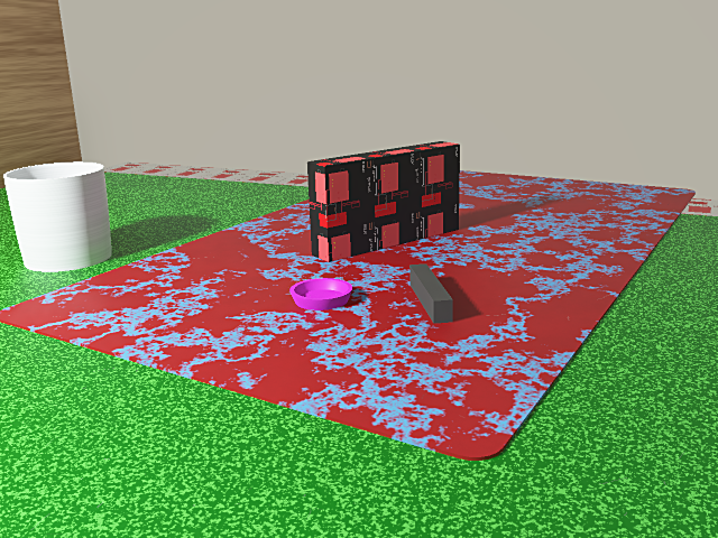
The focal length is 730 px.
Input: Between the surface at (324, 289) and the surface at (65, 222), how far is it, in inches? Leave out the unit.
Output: 10
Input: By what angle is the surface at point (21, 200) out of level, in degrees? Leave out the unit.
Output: 89
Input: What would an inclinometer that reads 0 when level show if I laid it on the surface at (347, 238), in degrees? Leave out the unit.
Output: 90
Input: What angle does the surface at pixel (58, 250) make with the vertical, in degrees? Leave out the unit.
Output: 4
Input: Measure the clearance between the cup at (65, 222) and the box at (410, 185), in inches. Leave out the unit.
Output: 8
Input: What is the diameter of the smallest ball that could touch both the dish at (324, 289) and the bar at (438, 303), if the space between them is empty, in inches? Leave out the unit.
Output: 2
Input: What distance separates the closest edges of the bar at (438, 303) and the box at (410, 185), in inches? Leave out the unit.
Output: 4
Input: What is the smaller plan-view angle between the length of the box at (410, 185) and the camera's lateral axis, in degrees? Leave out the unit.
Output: 37
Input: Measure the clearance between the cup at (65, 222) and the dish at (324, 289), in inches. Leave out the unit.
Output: 9
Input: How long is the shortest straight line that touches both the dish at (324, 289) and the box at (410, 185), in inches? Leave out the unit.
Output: 3
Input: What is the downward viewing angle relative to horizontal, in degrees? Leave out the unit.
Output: 19
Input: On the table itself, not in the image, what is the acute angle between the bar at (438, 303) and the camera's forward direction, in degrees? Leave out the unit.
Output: 7
